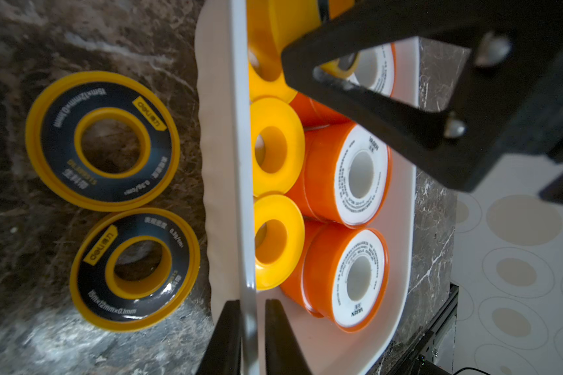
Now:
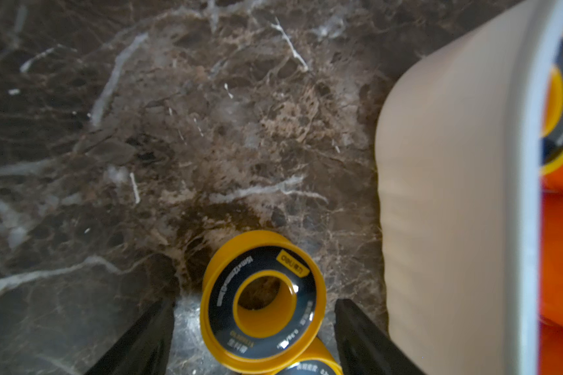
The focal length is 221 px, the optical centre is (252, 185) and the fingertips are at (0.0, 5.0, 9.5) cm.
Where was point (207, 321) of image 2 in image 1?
[38, 140]
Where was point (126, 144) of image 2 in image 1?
out of view
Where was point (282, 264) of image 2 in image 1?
[139, 111]
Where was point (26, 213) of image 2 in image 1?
out of view
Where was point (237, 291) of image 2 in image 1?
[82, 118]
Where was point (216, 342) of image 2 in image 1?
[47, 168]
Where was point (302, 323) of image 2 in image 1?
[155, 176]
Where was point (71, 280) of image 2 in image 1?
out of view
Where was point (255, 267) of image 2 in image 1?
[107, 102]
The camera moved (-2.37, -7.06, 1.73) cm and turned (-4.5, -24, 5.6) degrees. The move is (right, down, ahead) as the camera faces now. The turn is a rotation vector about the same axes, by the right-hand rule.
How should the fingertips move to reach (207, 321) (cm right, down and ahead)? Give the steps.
In image 1: (38, 140)
Lens distortion: small
With the camera's turn undone = (38, 140) rotated by (4.5, 24, -5.6) degrees = (167, 147)
Shift in y = 147 - 321 = -174 px
Pixels from centre = 147 - 185 = -38 px
Depth = (focal length · move down - pixels from centre · move ahead) / shift = (221 · (-7.06) - (-38) · 1.73) / (-174) = (-1560.26 - (-65.74)) / (-174) = -1494.52 / (-174) = 8.6 cm
Right of the camera ≈ -1.7 cm
Down from the camera ≈ 5.0 cm
From the fingertips = (right, down, depth) - fingertips = (-1.7, 5.0, 8.6) - (0.0, 5.0, 9.5) = (-1.7, 0.0, -0.9) cm
Between the fingers? yes
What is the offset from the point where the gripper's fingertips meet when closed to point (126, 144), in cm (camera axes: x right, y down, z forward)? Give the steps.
In image 1: out of view, so can't triangulate
Estimated depth ≈ 9.3 cm
Right of the camera = (x - centre x) · depth / focal length = (126 - 252) · 9.3 / 221 = -5.3 cm
Down from the camera = (y - centre y) · depth / focal length = (144 - 185) · 9.3 / 221 = -1.7 cm
From the fingertips = (right, down, depth) - fingertips = (-5.3, -1.7, 9.3) - (0.0, 5.0, 9.5) = (-5.3, -6.7, -0.2) cm
Between the fingers? no
